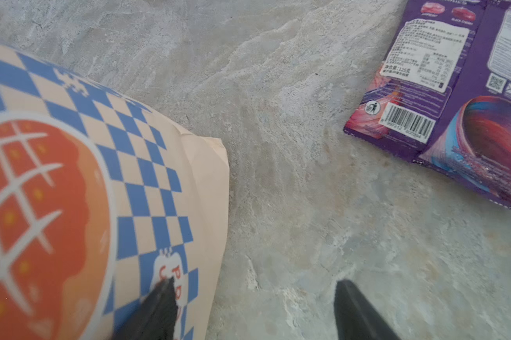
1. Is the purple multicoloured packet at x=457, y=106 within a radius of 10 centimeters around the gripper fingertips? Format: JSON
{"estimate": false}
